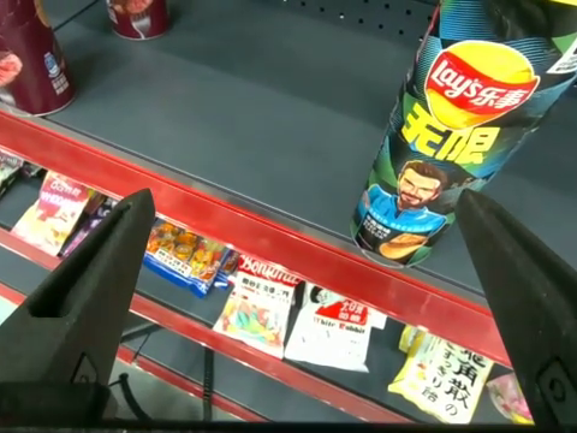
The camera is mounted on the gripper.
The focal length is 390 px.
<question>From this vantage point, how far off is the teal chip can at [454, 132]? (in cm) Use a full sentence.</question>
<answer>In camera coordinates, the teal chip can at [454, 132] has a depth of 18.6 centimetres.</answer>
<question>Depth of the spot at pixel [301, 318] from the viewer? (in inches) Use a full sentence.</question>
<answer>From the viewpoint of this photo, the spot at pixel [301, 318] is 26.5 inches away.</answer>
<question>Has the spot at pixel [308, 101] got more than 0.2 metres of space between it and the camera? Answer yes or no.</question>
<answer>yes</answer>
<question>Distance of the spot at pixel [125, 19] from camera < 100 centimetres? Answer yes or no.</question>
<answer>yes</answer>
